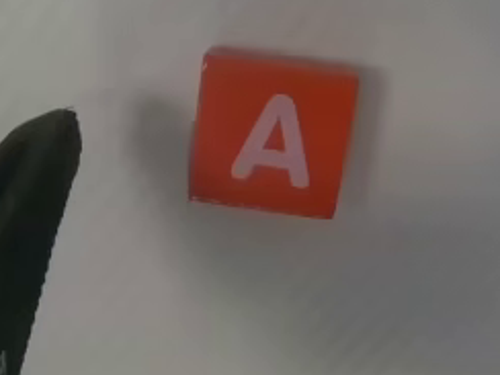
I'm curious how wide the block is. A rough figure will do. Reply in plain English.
I'd say 29 millimeters.
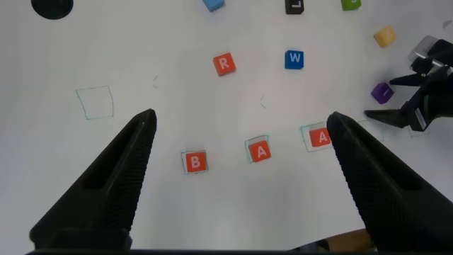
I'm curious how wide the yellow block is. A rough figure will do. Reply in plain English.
I'd say 34 millimeters.
